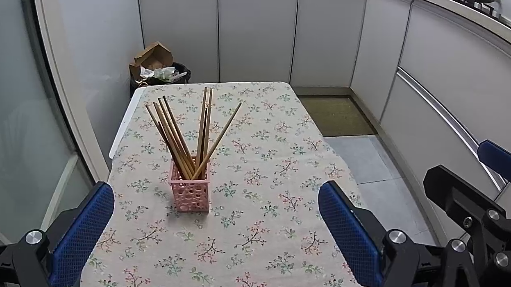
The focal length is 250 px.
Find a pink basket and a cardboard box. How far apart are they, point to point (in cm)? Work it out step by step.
Pink basket: at (191, 195), depth ~ 47.3 cm
Cardboard box: at (155, 56), depth ~ 118.5 cm
Offset across the image ~ 50.8 cm
Depth offset = 118.5 - 47.3 = 71.2 cm
Distance = sqrt(offset across the image**2 + depth offset**2) = sqrt(50.8**2 + 71.2**2) = 87.5 cm
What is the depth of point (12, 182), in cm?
27.2
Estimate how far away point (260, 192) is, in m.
0.545
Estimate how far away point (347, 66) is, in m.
1.341
